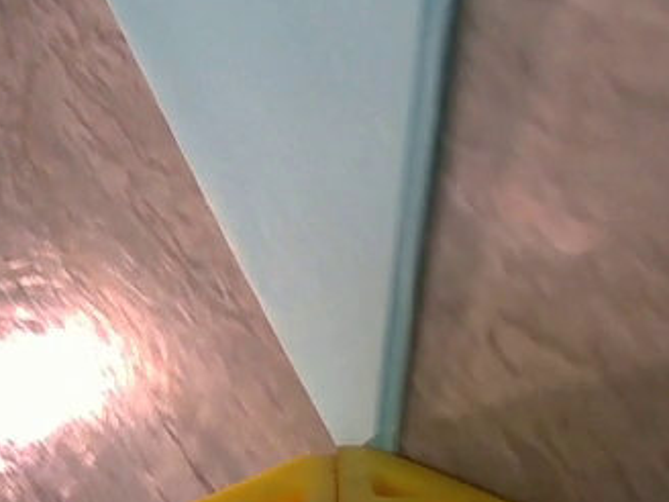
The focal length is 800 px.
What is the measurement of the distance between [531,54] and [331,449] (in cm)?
5.5

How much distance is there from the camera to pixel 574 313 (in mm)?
71

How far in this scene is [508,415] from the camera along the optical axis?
7.9 cm

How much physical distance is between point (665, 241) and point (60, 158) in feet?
0.300

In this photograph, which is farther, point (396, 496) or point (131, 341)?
point (131, 341)

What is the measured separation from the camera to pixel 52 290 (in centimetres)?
13.6

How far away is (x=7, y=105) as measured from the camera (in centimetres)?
12.9

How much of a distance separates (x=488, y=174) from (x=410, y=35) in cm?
1.5

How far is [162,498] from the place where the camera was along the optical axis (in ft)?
0.428

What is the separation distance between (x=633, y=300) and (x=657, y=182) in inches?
0.41

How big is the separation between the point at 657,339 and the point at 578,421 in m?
0.012

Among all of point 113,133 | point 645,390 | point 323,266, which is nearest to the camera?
point 645,390

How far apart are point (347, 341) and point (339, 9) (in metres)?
0.036

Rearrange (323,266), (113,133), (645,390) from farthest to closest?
(113,133) → (323,266) → (645,390)

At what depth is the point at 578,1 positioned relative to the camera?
2.43 inches

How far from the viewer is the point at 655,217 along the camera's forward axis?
6.3 cm

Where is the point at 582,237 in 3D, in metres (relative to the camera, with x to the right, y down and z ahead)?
(0.021, -0.001, 0.068)

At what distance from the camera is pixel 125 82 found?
4.14 inches

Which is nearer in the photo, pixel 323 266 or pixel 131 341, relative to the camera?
pixel 323 266

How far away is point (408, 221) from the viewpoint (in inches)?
3.11

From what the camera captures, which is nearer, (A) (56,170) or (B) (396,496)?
(B) (396,496)

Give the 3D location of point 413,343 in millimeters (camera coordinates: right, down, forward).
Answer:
(8, 10, 84)

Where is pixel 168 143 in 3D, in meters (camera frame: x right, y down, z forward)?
(-0.022, -0.014, 0.103)
